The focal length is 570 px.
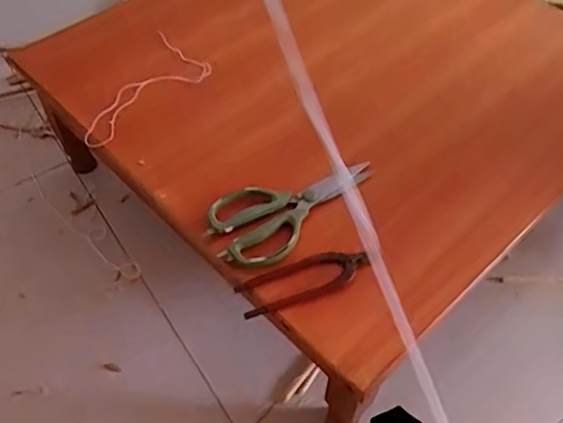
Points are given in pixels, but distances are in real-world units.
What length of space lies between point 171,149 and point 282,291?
0.811 feet

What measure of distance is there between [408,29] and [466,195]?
0.353 metres

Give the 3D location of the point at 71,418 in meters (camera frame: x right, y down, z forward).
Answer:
(-0.285, 0.281, 0.776)

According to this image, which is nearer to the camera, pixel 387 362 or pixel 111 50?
pixel 387 362

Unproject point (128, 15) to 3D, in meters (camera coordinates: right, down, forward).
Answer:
(-0.253, -0.324, 0.944)

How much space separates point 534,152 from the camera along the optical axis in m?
0.714

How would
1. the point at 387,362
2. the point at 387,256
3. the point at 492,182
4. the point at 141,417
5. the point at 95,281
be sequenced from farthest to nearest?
1. the point at 95,281
2. the point at 141,417
3. the point at 492,182
4. the point at 387,256
5. the point at 387,362

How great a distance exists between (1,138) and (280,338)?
30.87 inches

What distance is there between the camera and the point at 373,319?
0.564 meters

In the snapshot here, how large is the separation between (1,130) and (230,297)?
0.688 meters

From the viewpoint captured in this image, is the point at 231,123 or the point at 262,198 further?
the point at 231,123

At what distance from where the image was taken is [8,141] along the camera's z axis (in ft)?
3.984

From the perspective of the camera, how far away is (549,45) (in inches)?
32.56

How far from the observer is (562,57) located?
0.810 m

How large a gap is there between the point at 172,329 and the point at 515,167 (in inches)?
20.46

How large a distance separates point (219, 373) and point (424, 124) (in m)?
0.443

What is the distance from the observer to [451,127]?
2.534ft

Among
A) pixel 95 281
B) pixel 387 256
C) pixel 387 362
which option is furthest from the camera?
pixel 95 281

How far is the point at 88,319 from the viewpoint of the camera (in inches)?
34.20

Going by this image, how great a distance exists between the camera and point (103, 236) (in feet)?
3.242

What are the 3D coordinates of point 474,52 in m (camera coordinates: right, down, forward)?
(0.289, -0.239, 0.855)

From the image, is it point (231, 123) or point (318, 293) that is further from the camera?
point (231, 123)

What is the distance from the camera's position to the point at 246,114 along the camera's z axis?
0.744m
